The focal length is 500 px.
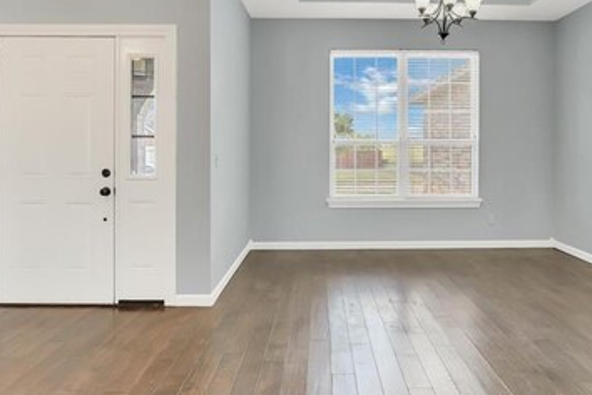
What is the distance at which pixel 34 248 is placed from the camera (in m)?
4.19

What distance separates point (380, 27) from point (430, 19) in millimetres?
1457

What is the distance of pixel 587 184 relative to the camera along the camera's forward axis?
5.37 metres

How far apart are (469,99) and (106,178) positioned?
14.2ft

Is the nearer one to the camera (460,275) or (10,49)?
(10,49)

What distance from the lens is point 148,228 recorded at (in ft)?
13.4

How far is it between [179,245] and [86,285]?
820 mm

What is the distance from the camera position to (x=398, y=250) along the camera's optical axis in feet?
20.0

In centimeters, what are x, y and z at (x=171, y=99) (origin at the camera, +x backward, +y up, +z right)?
(-397, 79, -98)

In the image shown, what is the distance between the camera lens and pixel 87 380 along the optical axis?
289cm

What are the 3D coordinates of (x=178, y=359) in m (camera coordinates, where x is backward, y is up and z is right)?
(-3.13, -0.95, -0.69)

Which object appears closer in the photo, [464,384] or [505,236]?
[464,384]

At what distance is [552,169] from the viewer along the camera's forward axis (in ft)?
19.9

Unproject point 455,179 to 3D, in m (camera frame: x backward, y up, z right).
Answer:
(-6.16, 0.24, 2.03)

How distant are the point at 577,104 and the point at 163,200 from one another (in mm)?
4705

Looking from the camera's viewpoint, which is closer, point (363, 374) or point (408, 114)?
point (363, 374)

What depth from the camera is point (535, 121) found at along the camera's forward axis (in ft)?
19.8

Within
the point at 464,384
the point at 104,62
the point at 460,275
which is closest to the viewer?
the point at 464,384

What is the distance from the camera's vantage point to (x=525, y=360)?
2.95m

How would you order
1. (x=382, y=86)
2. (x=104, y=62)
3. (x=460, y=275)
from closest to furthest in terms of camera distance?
(x=104, y=62), (x=460, y=275), (x=382, y=86)

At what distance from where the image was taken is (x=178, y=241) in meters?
4.08

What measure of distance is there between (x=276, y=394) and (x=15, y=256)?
2.70 metres

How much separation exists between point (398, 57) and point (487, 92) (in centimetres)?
120
